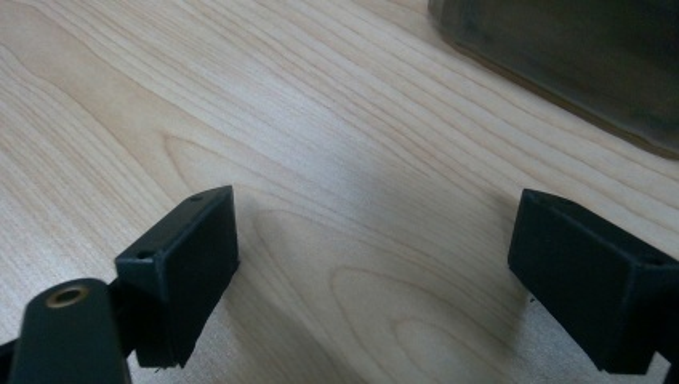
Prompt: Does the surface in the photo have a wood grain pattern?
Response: Yes, it has a light wood grain pattern.

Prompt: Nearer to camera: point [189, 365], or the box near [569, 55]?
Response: Point [189, 365]

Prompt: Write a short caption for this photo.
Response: Open gripper above a pale tabletop

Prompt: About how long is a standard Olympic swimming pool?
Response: 50 metres

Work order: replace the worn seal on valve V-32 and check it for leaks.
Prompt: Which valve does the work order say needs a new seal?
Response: V-32

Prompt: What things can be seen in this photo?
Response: There are two black gripper fingers, a light wood-look surface and part of a dark, see-through plastic object.

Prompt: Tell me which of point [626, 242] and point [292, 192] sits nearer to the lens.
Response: Point [626, 242]

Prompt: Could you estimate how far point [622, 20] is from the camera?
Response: Roughly 5.0 in

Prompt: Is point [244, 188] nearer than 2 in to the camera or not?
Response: No

